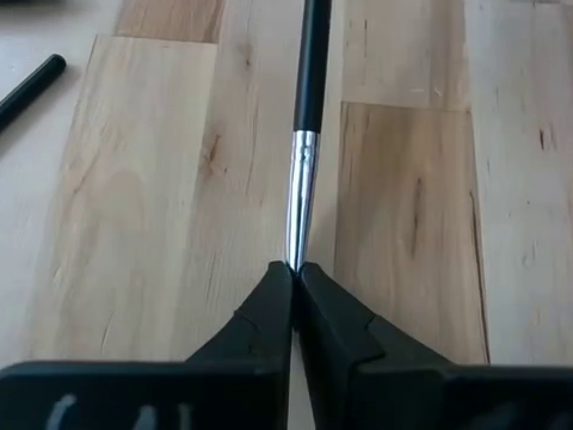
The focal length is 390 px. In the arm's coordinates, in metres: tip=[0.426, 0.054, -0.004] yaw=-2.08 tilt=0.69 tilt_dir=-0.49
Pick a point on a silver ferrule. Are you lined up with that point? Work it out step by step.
Silver ferrule: pixel (296, 245)
Spot straight below the gripper: (299, 285)
Offset right in the image ~ -0.002 m
Offset up in the image ~ 0.004 m
Image right, in the arm's axes = (cos(yaw), sin(yaw)) = (cos(-2.08), sin(-2.08)) = (-0.487, -0.873)
Image up, in the arm's axes = (-sin(yaw), cos(yaw)) = (0.873, -0.487)
Move = offset right * image right + offset up * image up = -0.002 * (-0.487, -0.873) + 0.004 * (0.873, -0.487) = (0.004, 0.000) m
Target = tip + move = (0.426, 0.054) + (0.004, 0.000) = (0.430, 0.054) m
Length of the move = sqrt(0.004**2 + 0.000**2) = 0.004 m
Lined up (within 0.02 m)? 0.004 < 0.02, so yes
